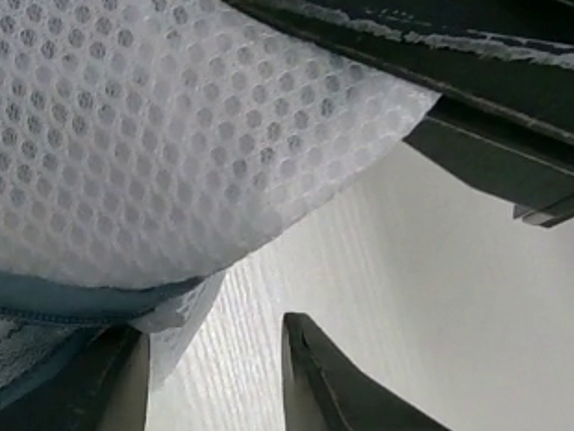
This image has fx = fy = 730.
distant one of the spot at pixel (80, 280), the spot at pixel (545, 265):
The spot at pixel (545, 265).
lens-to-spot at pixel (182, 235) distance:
0.12 meters.
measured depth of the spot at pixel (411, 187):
0.28 meters.
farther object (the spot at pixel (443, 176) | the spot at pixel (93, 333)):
The spot at pixel (443, 176).
